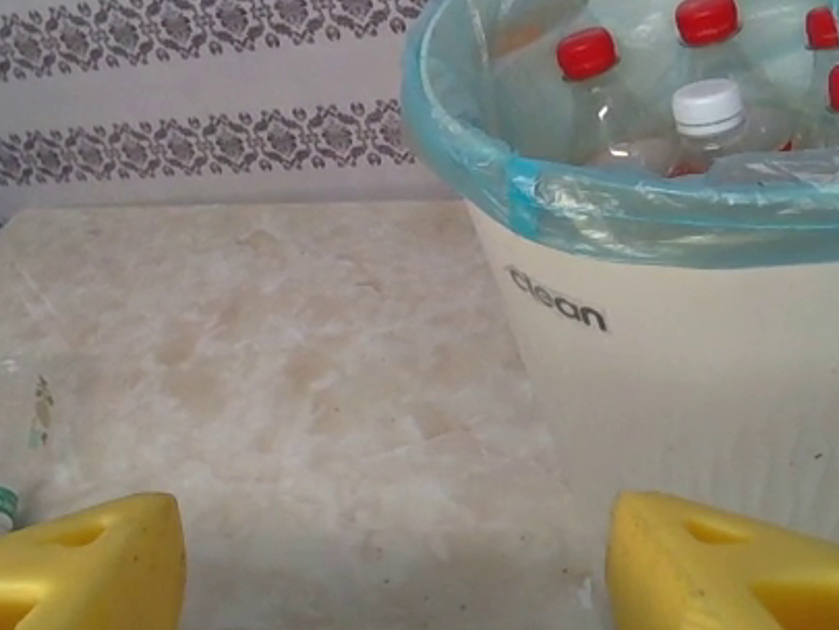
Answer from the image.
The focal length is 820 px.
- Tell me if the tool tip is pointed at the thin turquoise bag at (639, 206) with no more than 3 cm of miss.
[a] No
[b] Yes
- a
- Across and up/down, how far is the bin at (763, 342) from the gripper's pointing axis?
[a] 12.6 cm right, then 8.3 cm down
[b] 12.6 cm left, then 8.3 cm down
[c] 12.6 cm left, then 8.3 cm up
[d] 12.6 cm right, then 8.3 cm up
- a
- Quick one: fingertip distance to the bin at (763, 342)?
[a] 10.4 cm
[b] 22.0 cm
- b
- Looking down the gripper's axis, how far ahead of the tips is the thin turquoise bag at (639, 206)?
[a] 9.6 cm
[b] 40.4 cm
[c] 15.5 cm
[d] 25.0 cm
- c
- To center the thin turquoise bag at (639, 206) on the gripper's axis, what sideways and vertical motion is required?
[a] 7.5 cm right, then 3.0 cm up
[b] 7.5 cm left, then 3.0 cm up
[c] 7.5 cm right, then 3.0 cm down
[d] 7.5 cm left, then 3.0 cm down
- c
